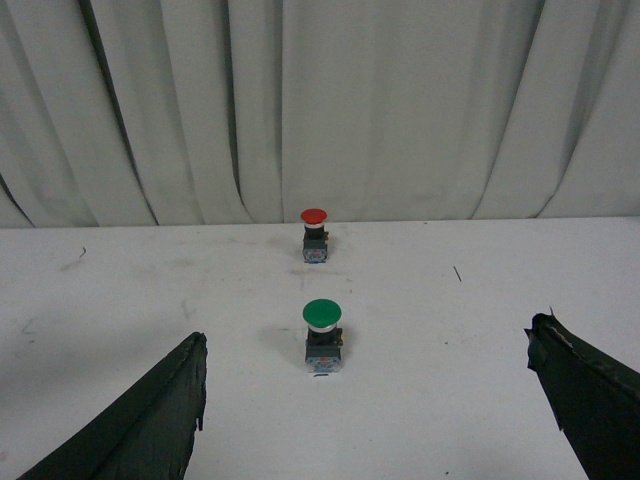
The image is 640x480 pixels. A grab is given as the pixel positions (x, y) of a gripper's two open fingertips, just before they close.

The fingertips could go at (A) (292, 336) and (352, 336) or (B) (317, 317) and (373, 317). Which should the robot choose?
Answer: A

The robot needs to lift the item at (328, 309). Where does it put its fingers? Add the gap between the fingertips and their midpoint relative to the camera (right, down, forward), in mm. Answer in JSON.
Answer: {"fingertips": [[293, 333], [350, 334]], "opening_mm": 59, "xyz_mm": [2, 91, 407]}

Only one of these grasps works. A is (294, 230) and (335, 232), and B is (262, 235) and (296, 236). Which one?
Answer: A

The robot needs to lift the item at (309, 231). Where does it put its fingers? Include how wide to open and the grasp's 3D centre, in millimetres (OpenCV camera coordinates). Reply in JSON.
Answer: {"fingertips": [[299, 227], [330, 238]], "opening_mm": 57, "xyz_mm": [-9, -18, 592]}

